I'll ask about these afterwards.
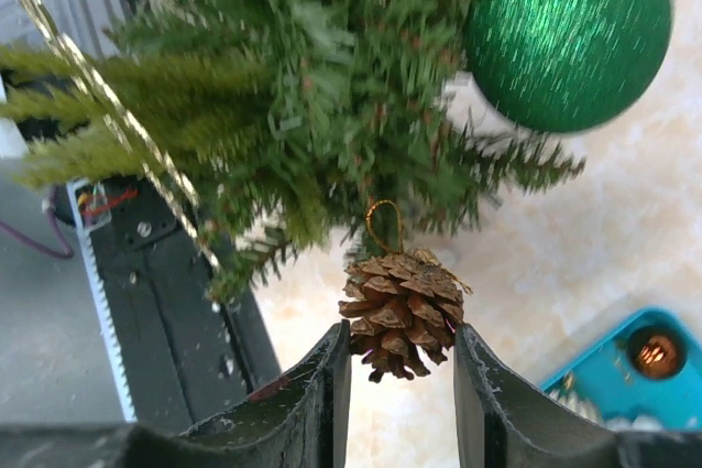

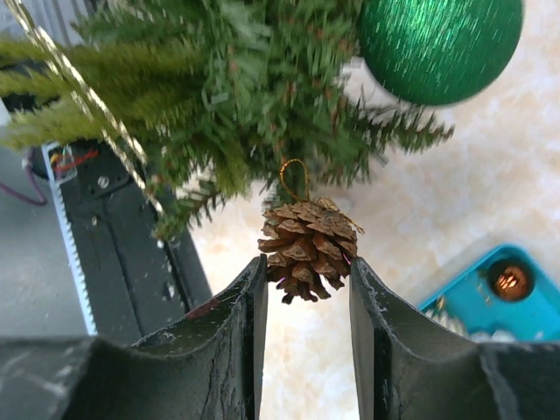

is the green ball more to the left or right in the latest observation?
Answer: right
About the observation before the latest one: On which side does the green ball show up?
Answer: right
